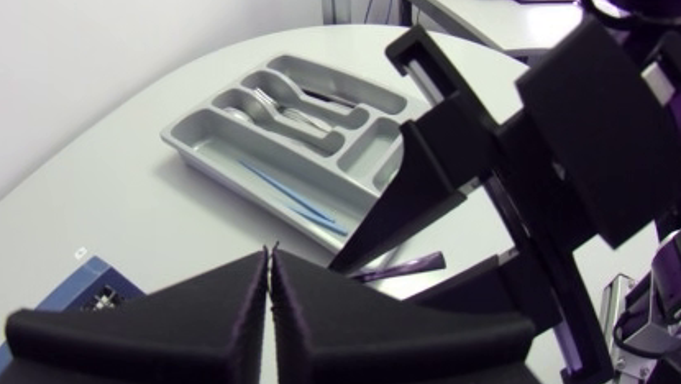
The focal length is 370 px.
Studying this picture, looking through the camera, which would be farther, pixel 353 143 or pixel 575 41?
pixel 353 143

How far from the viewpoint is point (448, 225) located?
0.448 meters

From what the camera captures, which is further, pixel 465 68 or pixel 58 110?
pixel 465 68

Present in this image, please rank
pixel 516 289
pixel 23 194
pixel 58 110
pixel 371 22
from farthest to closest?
pixel 371 22, pixel 58 110, pixel 23 194, pixel 516 289

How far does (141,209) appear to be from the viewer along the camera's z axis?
0.463m

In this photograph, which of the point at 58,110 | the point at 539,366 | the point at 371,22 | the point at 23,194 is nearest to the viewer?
the point at 539,366

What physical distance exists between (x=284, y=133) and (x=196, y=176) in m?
0.148

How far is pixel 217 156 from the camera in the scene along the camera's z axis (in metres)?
0.530

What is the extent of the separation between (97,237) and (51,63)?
0.349 meters

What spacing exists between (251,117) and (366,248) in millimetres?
481

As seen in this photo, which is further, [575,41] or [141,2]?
[141,2]

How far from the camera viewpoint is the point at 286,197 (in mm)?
477

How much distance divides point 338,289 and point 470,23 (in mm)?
984

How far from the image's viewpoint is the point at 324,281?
0.077 meters

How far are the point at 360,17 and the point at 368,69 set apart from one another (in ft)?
2.353

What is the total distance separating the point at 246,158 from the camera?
0.525 meters

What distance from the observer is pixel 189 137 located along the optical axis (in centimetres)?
52.4

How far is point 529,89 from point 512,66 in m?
0.766

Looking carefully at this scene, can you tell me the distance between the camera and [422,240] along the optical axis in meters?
0.433

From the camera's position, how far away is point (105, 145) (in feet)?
1.830

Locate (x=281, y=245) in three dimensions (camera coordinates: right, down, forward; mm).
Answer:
(-68, 63, 429)

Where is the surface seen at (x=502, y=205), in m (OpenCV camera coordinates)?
(0.059, 0.006, 0.126)

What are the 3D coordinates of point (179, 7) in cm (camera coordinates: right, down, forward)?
(-34.3, -40.9, 69.1)
